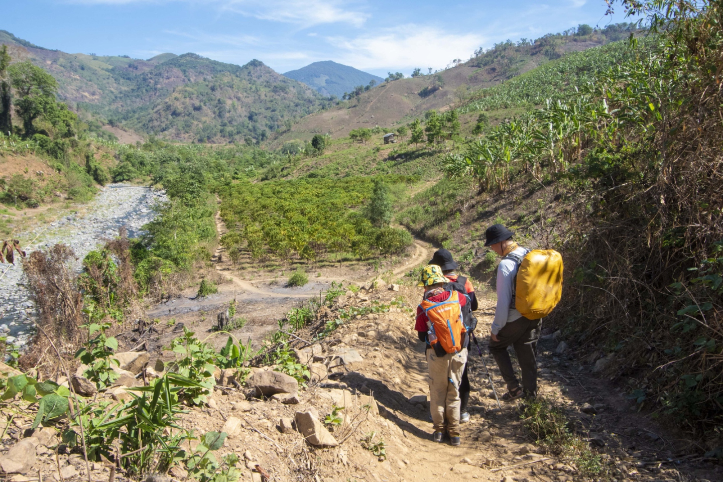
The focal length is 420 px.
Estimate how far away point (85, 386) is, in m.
2.676
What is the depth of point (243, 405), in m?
2.928
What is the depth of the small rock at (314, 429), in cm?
266.8
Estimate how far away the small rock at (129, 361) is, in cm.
390.8
